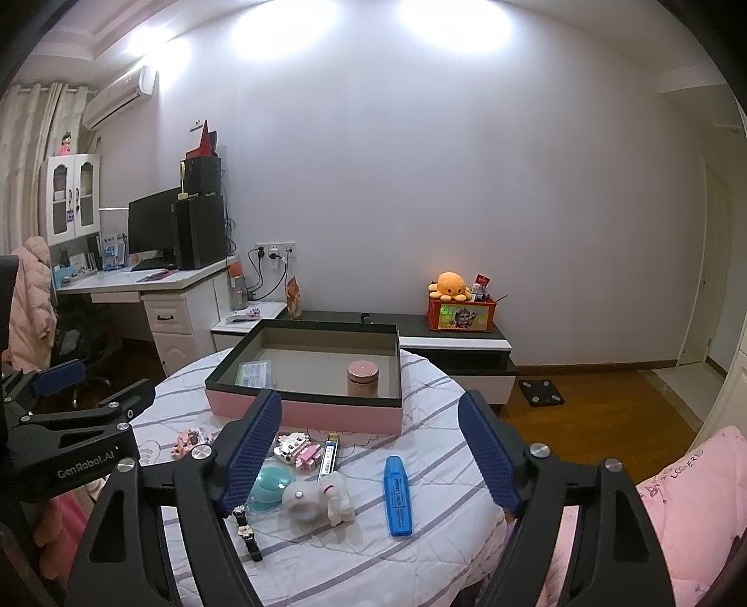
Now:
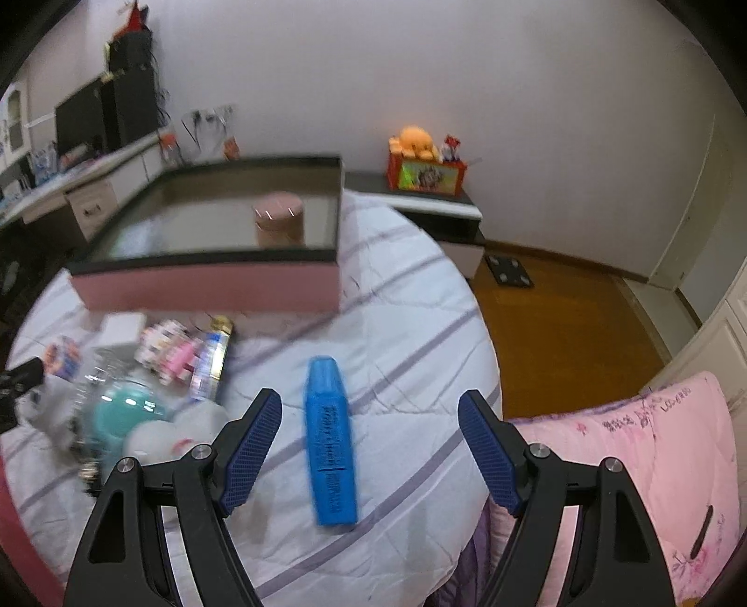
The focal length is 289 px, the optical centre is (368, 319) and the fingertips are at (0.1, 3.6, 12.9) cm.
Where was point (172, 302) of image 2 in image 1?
[292, 421]
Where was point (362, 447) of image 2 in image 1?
[415, 499]
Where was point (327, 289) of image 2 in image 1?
[394, 422]
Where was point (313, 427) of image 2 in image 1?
[389, 489]
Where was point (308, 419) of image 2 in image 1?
[386, 486]
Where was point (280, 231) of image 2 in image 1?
[364, 384]
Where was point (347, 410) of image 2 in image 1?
[407, 482]
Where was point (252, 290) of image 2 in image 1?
[348, 420]
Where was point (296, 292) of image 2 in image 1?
[377, 422]
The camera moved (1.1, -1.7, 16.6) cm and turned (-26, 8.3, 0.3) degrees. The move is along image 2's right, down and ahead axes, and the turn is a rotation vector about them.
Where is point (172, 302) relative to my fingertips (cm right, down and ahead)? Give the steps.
In image 1: (292, 421)
Lens distortion: too large to triangulate
Depth ≈ 20.0 cm
Right of the camera ≈ -16.2 cm
Down from the camera ≈ -1.5 cm
From the fingertips = (right, down, depth) − fingertips = (-16.2, -1.5, 20.0) − (0.1, 3.6, 12.9) = (-16.3, -5.1, 7.1) cm
Is that point where the fingertips would close? no
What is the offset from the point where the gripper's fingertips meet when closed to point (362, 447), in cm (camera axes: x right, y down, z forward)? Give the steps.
In image 1: (415, 499)
Lens distortion: too large to triangulate
Depth ≈ 15.3 cm
Right of the camera ≈ -0.3 cm
Down from the camera ≈ 7.2 cm
From the fingertips = (right, down, depth) − fingertips = (-0.3, 7.2, 15.3) − (0.1, 3.6, 12.9) = (-0.4, 3.6, 2.4) cm
Is that point where the fingertips would close? no
